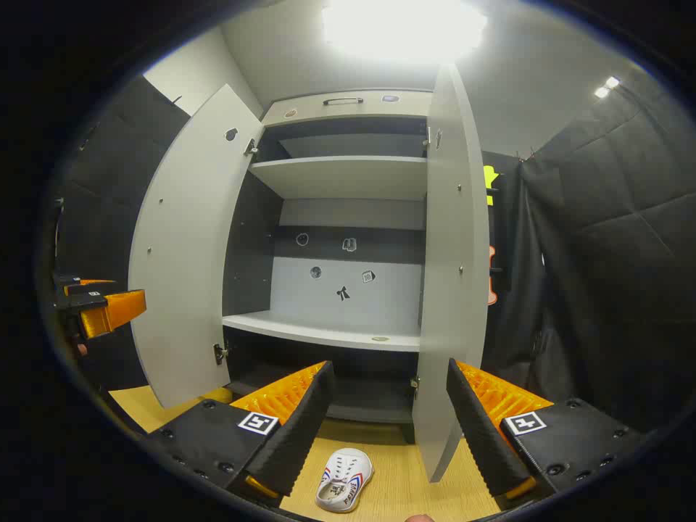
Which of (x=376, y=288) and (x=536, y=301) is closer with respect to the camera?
(x=376, y=288)

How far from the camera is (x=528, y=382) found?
0.720 meters

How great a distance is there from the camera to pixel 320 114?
0.533 metres

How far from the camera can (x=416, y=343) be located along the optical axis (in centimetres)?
41.1

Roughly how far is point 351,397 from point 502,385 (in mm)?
472

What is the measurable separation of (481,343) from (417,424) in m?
0.302

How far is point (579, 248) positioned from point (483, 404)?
97.1 centimetres

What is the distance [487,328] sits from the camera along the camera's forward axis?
91.3cm

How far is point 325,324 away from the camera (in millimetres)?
612

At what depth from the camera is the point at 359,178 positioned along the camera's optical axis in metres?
0.612

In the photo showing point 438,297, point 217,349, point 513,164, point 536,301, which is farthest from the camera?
point 513,164

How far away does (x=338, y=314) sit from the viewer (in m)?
0.707

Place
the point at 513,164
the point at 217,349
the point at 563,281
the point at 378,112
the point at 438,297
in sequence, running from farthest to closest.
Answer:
1. the point at 513,164
2. the point at 563,281
3. the point at 378,112
4. the point at 217,349
5. the point at 438,297

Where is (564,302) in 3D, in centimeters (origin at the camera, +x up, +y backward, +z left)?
(-20.2, -64.2, -90.3)

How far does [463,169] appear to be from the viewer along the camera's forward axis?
19.6 cm

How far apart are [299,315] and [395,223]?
1.496ft

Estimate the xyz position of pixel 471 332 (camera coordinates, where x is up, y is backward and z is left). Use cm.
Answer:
(-6.3, -15.1, -9.3)

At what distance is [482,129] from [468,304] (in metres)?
1.570

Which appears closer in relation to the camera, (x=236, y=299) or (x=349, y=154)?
(x=236, y=299)

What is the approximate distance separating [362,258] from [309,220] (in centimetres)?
23.5

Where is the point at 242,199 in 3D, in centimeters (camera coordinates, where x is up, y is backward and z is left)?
(18.6, -56.6, 29.4)

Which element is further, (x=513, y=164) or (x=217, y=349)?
(x=513, y=164)

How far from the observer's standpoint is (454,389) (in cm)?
11.0
